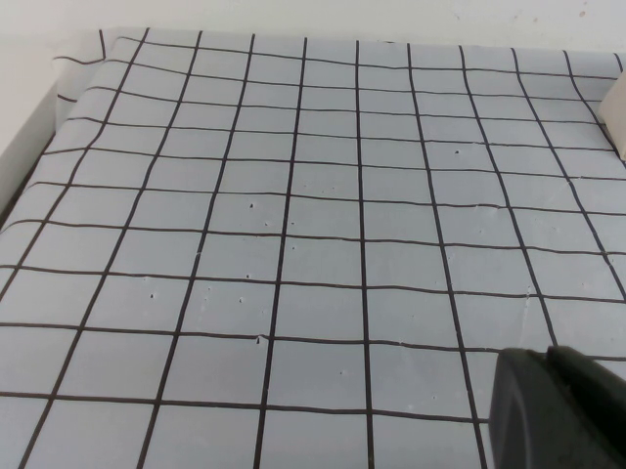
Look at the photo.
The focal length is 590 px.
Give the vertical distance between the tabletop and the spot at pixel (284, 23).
~19mm.

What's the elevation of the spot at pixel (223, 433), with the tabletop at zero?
~0mm.

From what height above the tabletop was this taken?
~244mm.

